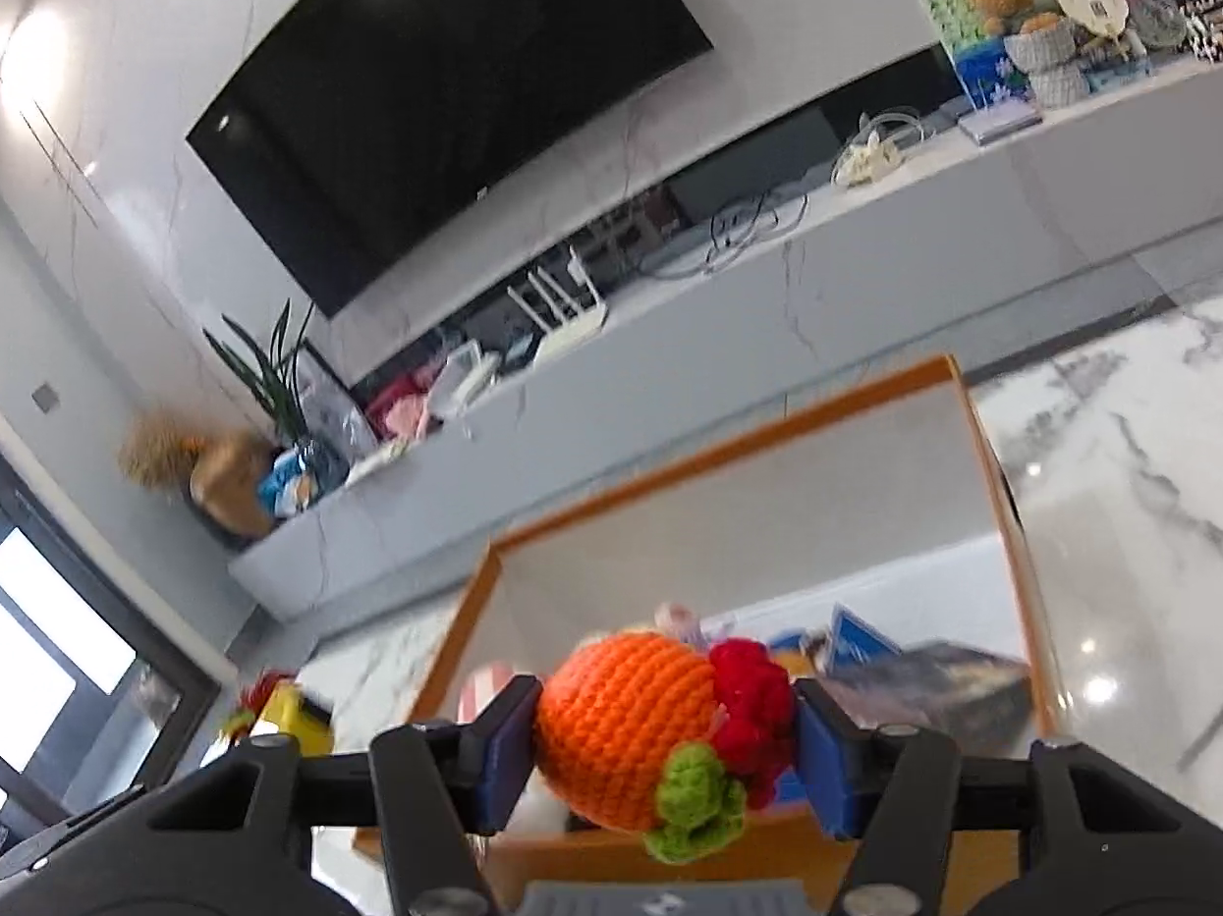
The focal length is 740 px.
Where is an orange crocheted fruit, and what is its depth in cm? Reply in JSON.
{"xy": [628, 697], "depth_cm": 12.0}
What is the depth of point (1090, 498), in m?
0.353
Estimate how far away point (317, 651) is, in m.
2.086
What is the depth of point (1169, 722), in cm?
24.2
